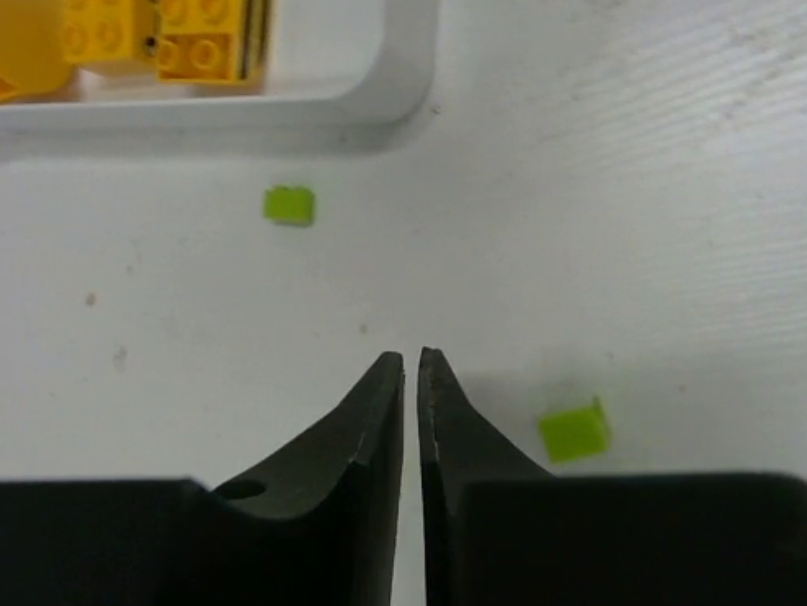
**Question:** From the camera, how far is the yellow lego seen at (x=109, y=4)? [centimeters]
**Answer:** Somewhere near 21.8 cm.

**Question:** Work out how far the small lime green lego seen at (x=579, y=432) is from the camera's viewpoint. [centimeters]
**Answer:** Close to 17.4 cm.

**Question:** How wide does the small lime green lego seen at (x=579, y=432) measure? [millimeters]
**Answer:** 17 mm wide.

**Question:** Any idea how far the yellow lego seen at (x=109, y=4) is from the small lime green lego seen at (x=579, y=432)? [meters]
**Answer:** Roughly 0.206 m.

